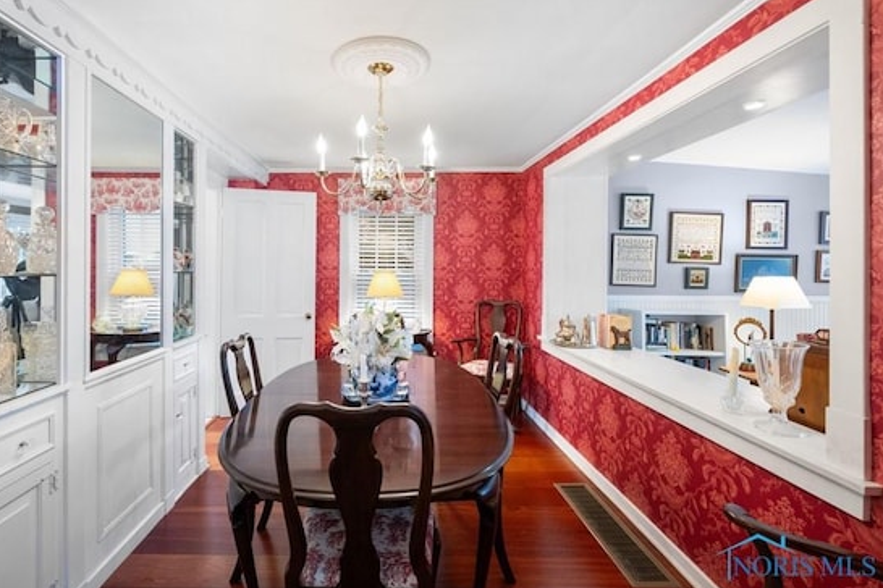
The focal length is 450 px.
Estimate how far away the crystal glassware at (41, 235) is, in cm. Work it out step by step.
Edge pixels: (43, 205), (40, 273)
Real size ≈ 25.9 cm
Apparent size = √((43 − 40)² + (273 − 205)²) = 68 px
Depth = focal length × real size ÷ apparent size = 450 × 25.9 ÷ 68 = 171.4 cm
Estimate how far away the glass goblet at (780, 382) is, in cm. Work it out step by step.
Edge pixels: (780, 341), (773, 434)
Real size ≈ 34.0 cm
Apparent size = √((780 − 773)² + (434 − 341)²) = 93 px
Depth = focal length × real size ÷ apparent size = 450 × 34.0 ÷ 93 = 164.5 cm
